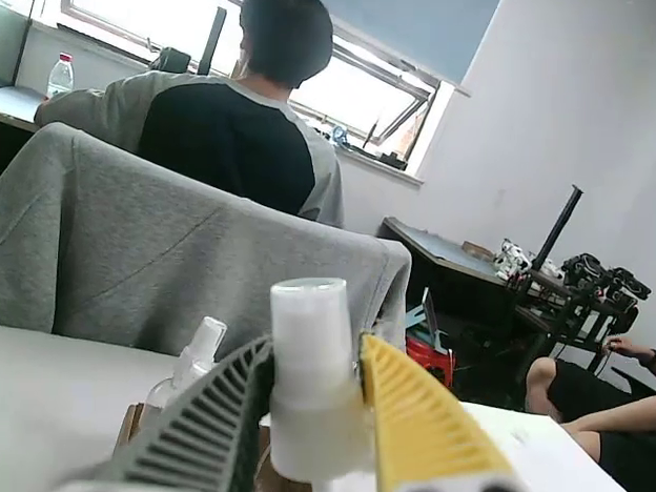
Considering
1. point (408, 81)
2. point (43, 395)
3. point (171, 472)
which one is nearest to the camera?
point (171, 472)

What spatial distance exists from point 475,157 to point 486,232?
0.462 meters

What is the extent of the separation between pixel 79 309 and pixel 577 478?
62.9 cm

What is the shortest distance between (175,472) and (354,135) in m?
2.503

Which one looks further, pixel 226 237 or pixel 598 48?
pixel 598 48

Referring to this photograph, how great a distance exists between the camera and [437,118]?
252.5cm

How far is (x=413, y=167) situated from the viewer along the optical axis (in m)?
2.581

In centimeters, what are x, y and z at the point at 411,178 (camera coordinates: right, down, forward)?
(45.6, -37.0, 258.3)

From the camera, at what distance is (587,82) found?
2665mm

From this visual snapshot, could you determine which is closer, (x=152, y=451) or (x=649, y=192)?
(x=152, y=451)

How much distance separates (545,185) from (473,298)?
3.265 ft

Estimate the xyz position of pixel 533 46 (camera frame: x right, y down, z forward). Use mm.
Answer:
(1095, -1062, 2532)

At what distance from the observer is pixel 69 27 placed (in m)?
2.010

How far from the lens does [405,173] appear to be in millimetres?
2576

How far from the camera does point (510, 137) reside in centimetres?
265.4

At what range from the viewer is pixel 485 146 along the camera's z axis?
2.634 metres

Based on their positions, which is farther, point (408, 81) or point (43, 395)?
point (408, 81)

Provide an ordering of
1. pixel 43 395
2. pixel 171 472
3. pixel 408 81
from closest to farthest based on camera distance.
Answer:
pixel 171 472
pixel 43 395
pixel 408 81

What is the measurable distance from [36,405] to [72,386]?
0.136 ft

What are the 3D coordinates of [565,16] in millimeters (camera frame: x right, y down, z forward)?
(1263, -1224, 2526)

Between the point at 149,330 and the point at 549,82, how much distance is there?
2.692 meters

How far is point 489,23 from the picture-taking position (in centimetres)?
237.9

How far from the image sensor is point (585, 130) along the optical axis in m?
2.748
